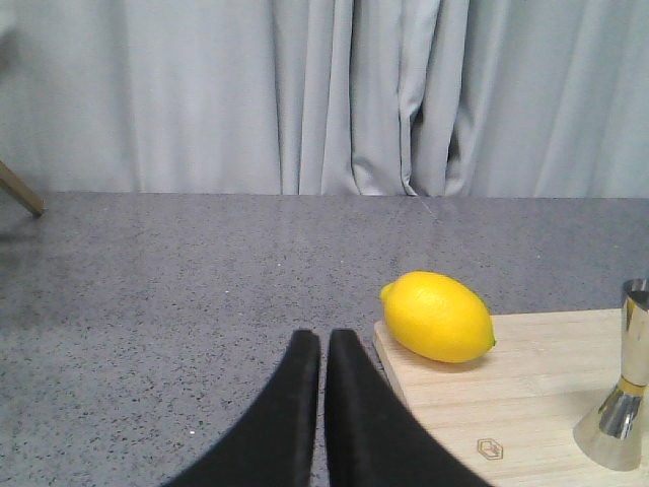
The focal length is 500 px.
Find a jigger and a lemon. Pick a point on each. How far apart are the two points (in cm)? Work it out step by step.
Jigger: pixel (626, 407), depth ≈ 31.4 cm
Lemon: pixel (438, 316), depth ≈ 36.8 cm
Difference across the image ≈ 11.4 cm
Depth difference = 36.8 - 31.4 = 5.4 cm
Distance = √(difference across the image² + depth difference²) = √(11.4² + 5.4²) = 12.6 cm
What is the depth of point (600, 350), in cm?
43.0
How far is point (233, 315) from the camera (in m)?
0.464
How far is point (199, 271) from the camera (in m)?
0.527
